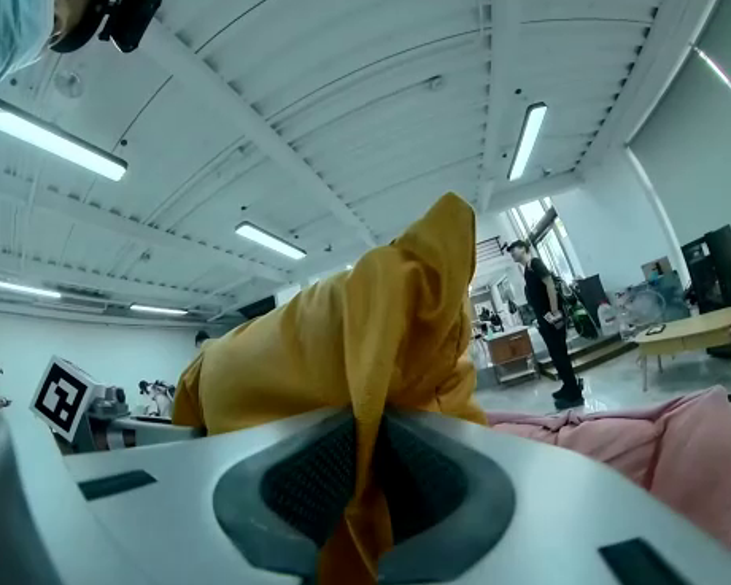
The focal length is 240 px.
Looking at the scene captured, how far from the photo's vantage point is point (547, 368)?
271.3 centimetres

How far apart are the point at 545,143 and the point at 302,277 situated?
447.1 cm

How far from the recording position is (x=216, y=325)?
4783 millimetres

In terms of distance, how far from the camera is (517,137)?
90.16 inches

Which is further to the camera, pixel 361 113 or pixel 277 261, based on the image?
pixel 277 261

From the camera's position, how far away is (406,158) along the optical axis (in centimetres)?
242.6

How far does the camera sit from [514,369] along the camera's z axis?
303.0 centimetres

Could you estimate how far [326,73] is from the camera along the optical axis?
1.340 meters

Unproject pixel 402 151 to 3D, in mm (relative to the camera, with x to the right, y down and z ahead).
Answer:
(397, -1510, 2325)

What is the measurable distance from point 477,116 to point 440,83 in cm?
65.4

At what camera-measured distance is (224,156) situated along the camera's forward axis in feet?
5.877

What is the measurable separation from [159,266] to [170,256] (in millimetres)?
395

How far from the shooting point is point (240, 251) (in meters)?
3.481

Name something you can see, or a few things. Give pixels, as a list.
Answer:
- pink lounge chair (652, 449)
- pillow (320, 340)

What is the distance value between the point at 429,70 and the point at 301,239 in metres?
2.808

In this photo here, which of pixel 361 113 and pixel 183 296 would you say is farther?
pixel 183 296

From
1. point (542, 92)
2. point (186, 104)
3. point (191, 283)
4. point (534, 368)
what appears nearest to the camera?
point (186, 104)

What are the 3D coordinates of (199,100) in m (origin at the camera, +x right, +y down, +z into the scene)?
(-1.200, -1.365, 1.234)
